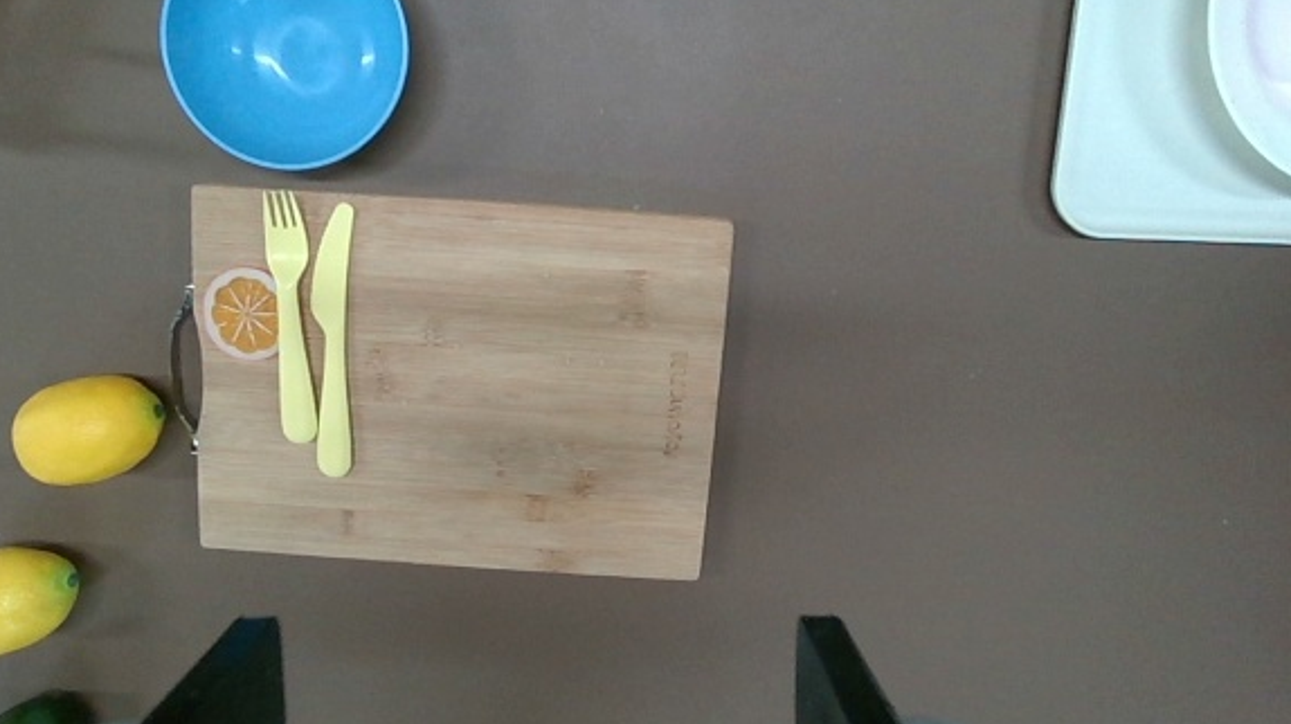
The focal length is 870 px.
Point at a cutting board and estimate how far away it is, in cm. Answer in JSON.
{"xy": [536, 347], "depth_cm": 54.1}
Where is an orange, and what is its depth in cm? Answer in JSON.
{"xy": [241, 306], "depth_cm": 53.4}
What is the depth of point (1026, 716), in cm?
60.1
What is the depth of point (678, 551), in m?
0.569
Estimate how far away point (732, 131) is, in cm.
52.9
